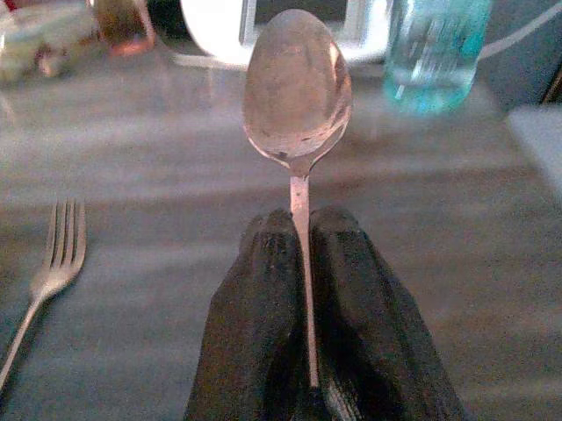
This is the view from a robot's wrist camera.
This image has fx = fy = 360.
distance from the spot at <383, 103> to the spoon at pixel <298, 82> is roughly 0.224 m
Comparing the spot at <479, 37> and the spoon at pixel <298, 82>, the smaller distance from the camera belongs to the spoon at pixel <298, 82>.
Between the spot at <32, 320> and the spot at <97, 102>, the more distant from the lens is the spot at <97, 102>.
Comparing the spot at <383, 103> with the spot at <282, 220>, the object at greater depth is the spot at <383, 103>.
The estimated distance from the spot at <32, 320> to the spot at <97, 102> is 0.304 m.
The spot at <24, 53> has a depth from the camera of 0.417 m.
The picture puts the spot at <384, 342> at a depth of 0.058 m.
